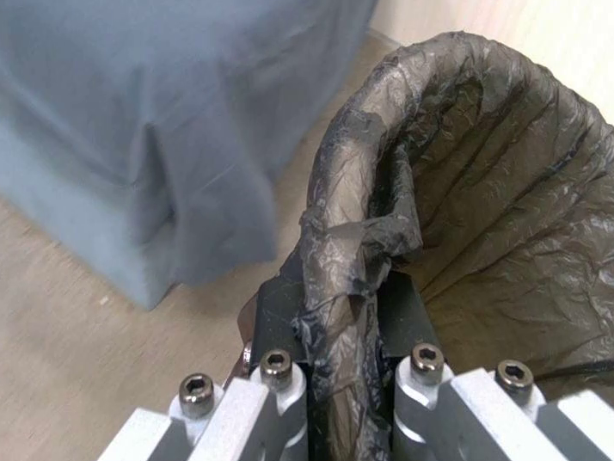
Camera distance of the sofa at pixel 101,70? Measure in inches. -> 12 in
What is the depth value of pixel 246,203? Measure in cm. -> 40 cm
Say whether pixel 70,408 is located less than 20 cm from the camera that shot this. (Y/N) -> N
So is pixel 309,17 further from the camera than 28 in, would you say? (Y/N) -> N
